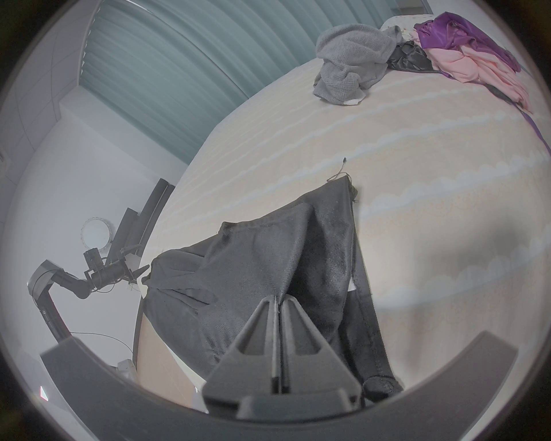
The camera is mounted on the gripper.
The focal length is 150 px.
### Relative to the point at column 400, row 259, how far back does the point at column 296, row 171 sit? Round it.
11 cm

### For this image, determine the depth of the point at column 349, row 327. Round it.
8 cm

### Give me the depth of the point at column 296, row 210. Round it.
14 cm

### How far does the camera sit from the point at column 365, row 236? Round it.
11 cm

